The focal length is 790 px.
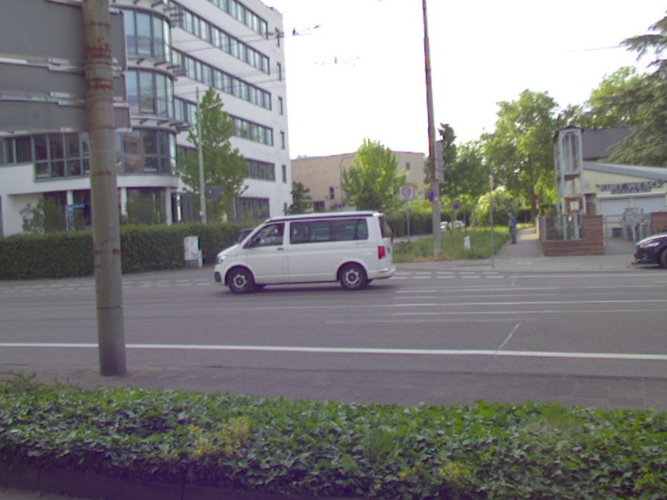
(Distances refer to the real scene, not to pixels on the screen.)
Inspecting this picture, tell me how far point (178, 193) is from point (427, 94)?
78.2ft

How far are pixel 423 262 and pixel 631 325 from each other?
819 centimetres

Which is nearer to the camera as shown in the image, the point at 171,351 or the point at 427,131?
the point at 171,351

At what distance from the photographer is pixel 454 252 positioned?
32405 millimetres

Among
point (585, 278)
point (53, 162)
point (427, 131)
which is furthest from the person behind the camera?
point (53, 162)

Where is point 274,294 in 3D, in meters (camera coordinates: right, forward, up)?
(-1.56, 20.45, -1.12)

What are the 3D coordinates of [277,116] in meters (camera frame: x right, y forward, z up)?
(-5.20, 71.93, 11.93)

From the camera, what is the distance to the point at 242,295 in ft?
69.3

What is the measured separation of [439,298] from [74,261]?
62.4 ft

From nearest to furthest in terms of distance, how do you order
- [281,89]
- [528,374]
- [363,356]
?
[528,374] < [363,356] < [281,89]

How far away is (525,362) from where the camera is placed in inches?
383

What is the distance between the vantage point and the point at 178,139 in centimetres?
5044

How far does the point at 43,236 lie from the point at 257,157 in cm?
3452

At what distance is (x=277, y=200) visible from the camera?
70784 millimetres

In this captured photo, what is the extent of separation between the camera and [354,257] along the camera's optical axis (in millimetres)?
20004

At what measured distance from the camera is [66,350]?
12.4m

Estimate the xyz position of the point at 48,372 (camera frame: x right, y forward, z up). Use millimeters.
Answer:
(-3682, 9934, -1533)

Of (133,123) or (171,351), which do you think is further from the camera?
(171,351)

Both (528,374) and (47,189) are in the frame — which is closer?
(528,374)

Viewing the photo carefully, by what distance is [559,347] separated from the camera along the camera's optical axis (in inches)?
419

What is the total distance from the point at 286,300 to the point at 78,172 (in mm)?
28283

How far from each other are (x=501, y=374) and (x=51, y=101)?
6008 mm

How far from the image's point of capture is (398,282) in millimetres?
19900
